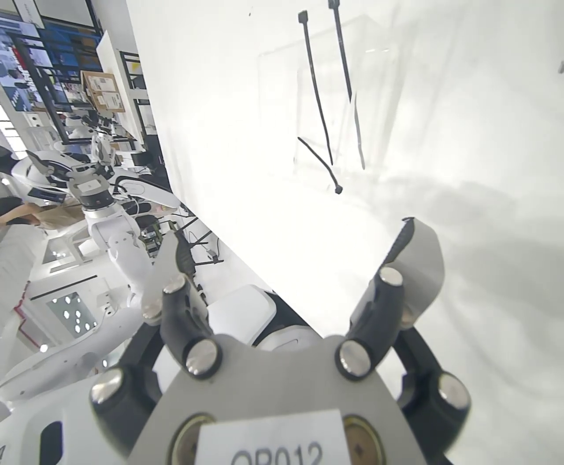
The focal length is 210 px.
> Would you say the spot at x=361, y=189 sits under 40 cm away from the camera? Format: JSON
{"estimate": true}
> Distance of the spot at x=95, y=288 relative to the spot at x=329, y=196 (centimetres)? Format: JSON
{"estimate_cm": 663.4}
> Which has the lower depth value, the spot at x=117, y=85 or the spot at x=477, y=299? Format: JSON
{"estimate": "spot at x=477, y=299"}
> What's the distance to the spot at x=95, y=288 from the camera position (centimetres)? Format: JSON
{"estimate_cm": 468.8}
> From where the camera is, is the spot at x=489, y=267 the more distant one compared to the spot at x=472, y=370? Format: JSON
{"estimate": false}
